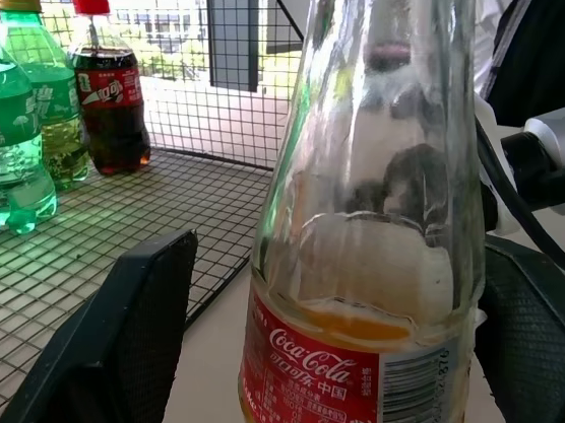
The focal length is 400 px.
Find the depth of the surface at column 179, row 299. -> 3.3 in.
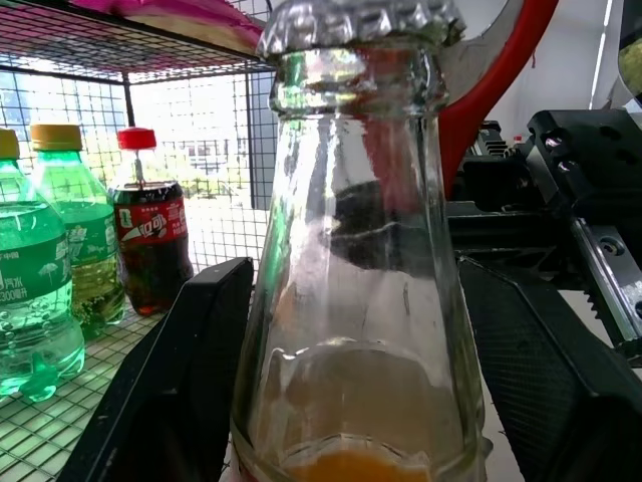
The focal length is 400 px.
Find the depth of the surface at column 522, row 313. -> 2.7 in.
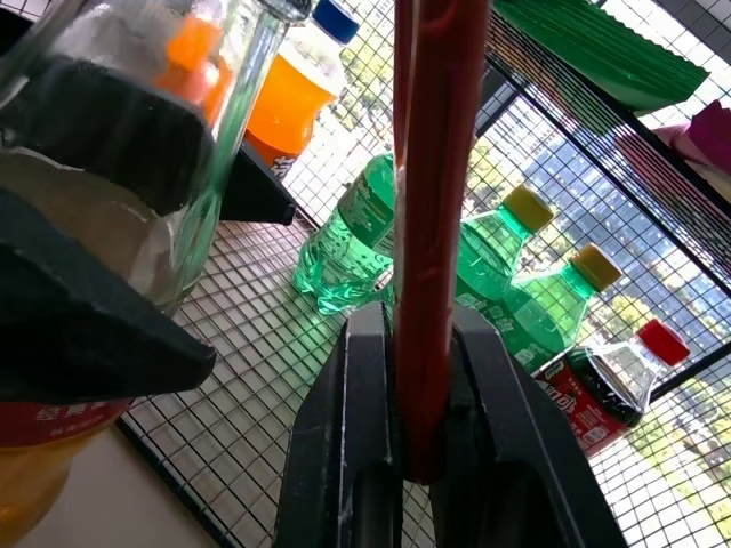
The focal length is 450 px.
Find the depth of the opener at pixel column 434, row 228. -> 2.2 in.
